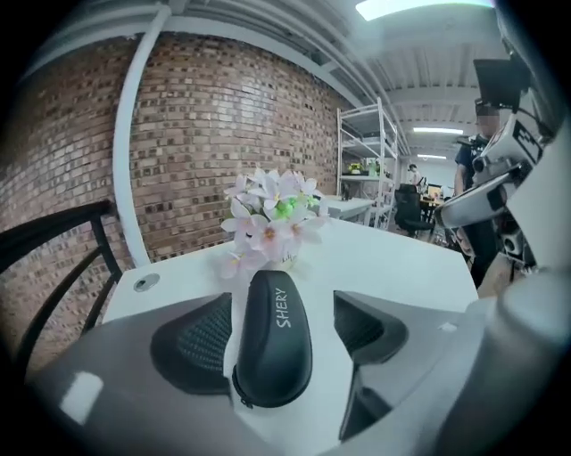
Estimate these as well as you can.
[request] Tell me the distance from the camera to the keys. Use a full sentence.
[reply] I'd need a view that shows the keys, and this one doesn't.
